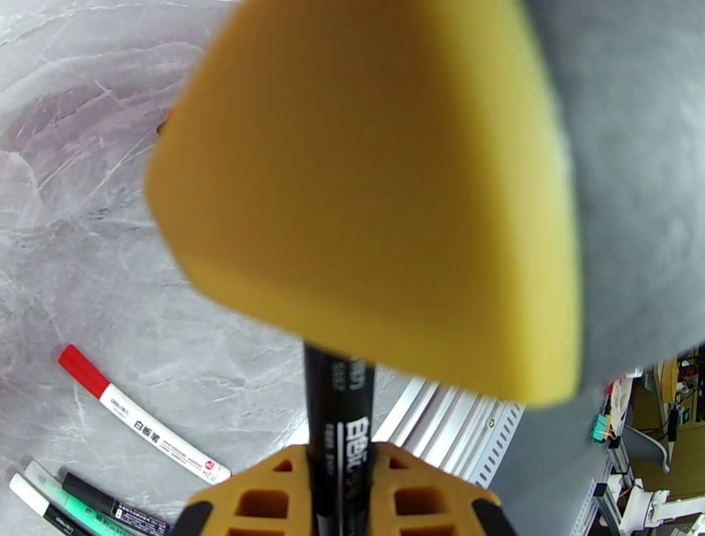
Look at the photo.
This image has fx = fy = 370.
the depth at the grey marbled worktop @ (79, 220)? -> 208mm from the camera.
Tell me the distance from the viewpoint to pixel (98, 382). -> 184mm from the camera.
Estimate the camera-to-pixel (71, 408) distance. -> It's about 179mm away.
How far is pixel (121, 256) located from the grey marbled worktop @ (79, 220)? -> About 44mm apart.
